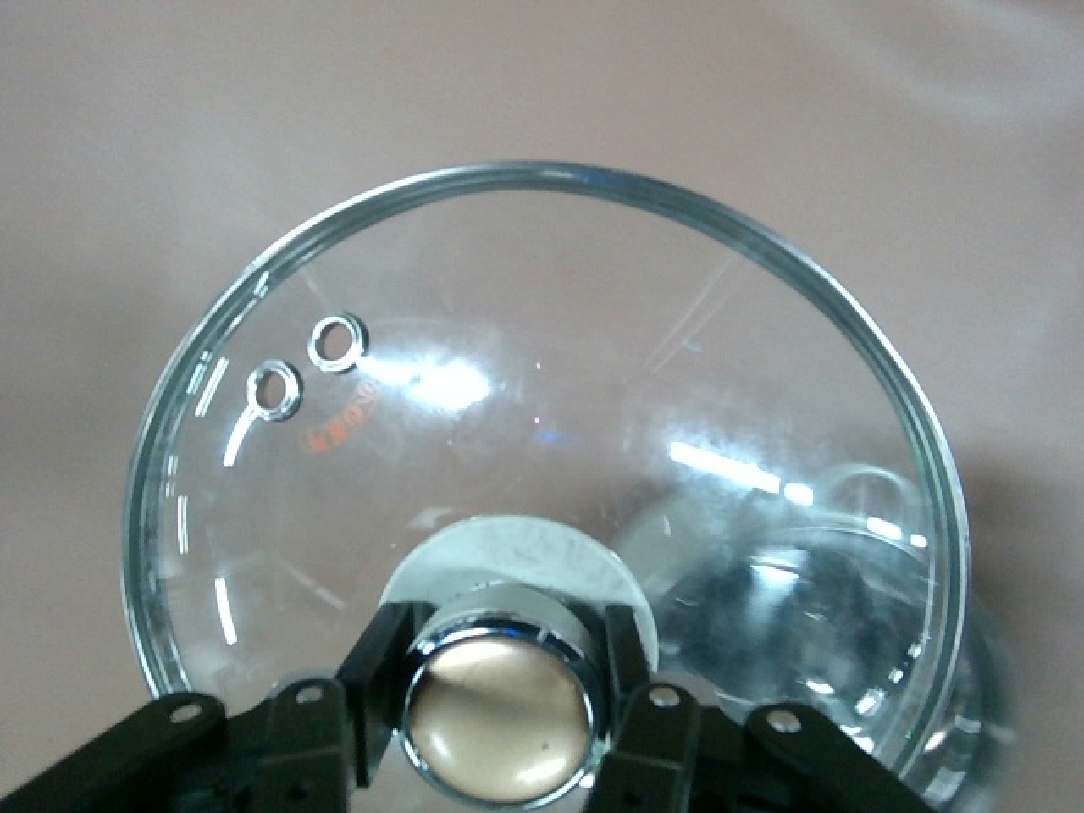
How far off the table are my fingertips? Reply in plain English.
The drop is 13.4 inches.
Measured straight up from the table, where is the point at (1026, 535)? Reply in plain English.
Its height is 0.0 inches.
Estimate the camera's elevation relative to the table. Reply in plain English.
The camera is at 19.6 inches.
